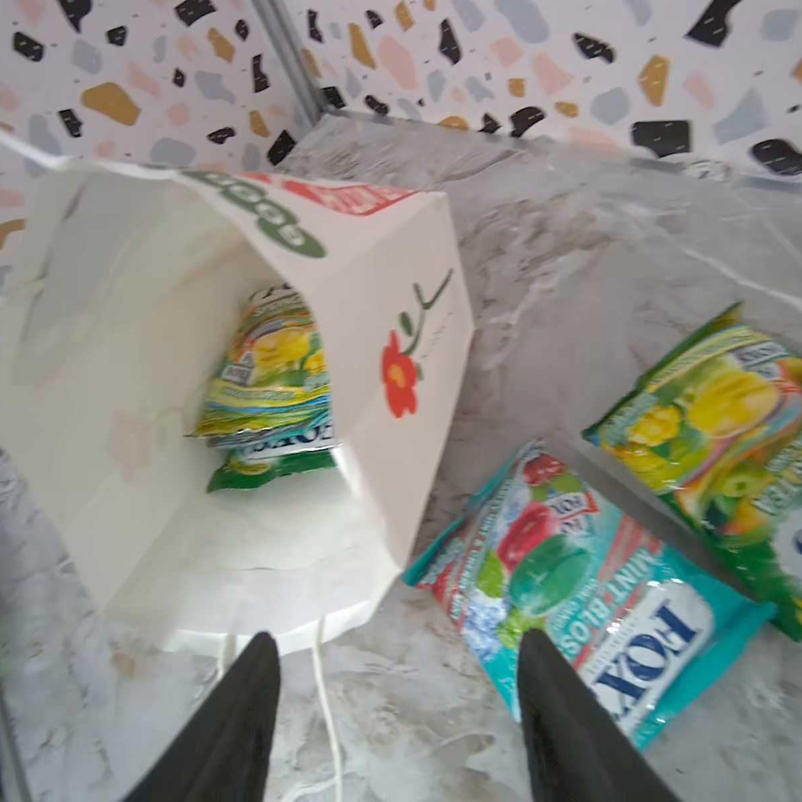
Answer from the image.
If a crop box centered on the teal packet located at (x=586, y=597) were slid until it was centered on the green-yellow packet located at (x=794, y=472), would it slide left or right?
1. left
2. right
2
If the camera photo were rotated 180 degrees, which side of the green-yellow packet located at (x=794, y=472) would the teal packet located at (x=586, y=597) appear on: right or left?
1. right
2. left
1
Counting pixel rows from the top of the image, which of the green-yellow packet located at (x=794, y=472) or the teal packet located at (x=586, y=597) has the lower row index?
1. the green-yellow packet
2. the teal packet
1
